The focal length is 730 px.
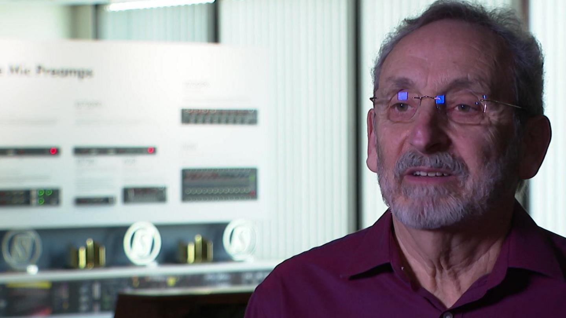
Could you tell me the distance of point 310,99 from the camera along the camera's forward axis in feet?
16.8

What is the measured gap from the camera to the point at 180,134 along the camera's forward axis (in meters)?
4.26

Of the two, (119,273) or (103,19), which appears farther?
(103,19)

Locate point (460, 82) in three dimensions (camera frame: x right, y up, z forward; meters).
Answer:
(0.31, 0.13, 1.26)

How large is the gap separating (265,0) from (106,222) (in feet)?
6.49

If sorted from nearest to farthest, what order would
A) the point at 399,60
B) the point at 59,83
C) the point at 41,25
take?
the point at 399,60 < the point at 59,83 < the point at 41,25

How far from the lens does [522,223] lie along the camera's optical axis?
4.25ft

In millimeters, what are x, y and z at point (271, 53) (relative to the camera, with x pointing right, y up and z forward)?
(-79, 744, 5113)

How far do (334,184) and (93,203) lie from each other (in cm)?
180

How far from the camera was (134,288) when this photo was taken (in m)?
4.09

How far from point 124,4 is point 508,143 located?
3766 mm

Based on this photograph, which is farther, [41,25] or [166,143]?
[41,25]

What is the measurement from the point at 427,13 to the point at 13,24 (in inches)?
158

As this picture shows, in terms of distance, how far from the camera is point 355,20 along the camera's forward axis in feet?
17.1

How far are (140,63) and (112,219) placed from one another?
91cm

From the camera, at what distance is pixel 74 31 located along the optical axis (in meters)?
5.45

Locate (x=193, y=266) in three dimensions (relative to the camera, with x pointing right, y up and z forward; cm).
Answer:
(-52, -62, 421)

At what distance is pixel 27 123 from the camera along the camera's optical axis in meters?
3.97

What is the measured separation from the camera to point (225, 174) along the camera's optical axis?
4352 millimetres

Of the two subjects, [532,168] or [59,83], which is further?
[59,83]

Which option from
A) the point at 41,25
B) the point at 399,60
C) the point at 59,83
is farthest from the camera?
the point at 41,25

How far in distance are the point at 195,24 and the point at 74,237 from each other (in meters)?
1.93

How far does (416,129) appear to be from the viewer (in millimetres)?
1225
